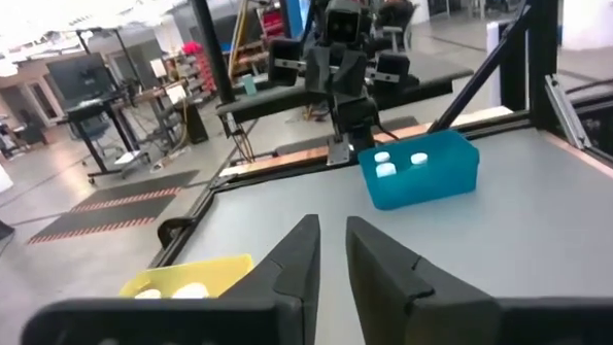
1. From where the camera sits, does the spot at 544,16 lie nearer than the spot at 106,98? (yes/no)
Yes.
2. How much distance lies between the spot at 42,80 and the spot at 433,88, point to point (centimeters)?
The distance separating the spot at 42,80 and the spot at 433,88 is roughly 537.7 cm.
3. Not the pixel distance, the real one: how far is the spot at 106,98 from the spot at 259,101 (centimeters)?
The distance from the spot at 106,98 to the spot at 259,101 is 344.5 cm.
